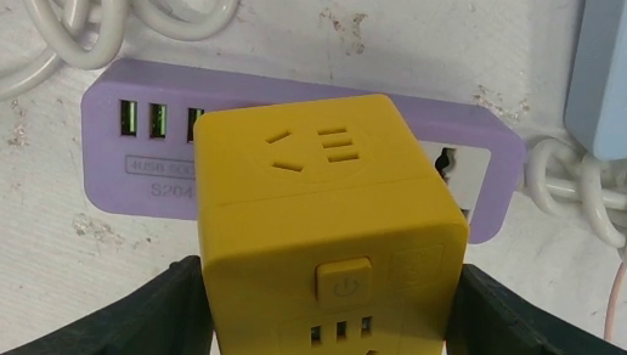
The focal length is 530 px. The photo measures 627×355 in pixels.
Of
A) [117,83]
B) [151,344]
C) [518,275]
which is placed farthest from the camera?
[518,275]

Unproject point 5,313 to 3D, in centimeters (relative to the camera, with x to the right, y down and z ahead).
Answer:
(-13.9, 6.2, 24.2)

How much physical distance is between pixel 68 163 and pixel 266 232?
137 millimetres

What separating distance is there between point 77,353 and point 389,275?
0.07 metres

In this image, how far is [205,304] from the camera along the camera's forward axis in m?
0.13

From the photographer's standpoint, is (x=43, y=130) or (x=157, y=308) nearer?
(x=157, y=308)

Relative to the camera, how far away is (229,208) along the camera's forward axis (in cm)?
11.7

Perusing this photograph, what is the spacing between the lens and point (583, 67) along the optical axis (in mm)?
202

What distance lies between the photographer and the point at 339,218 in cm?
11.3

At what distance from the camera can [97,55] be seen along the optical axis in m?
0.17

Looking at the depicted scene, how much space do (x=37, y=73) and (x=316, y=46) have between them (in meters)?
0.10

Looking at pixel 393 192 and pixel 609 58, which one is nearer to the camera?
pixel 393 192

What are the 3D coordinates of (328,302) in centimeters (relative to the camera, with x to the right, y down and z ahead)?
(0.4, 2.8, 11.7)

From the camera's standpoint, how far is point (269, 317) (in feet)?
0.39

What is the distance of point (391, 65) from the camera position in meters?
0.21

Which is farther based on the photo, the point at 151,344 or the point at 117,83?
the point at 117,83

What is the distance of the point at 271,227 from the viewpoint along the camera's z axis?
0.11 metres

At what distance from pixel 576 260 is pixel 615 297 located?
3.6 cm

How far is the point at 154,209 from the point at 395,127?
0.317 feet

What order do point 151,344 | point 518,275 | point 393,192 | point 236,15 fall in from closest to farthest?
point 151,344 < point 393,192 < point 236,15 < point 518,275

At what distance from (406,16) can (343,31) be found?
0.081ft

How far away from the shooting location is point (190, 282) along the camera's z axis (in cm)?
12.0

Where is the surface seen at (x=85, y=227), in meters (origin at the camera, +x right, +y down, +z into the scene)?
(-0.096, 0.022, 0.227)
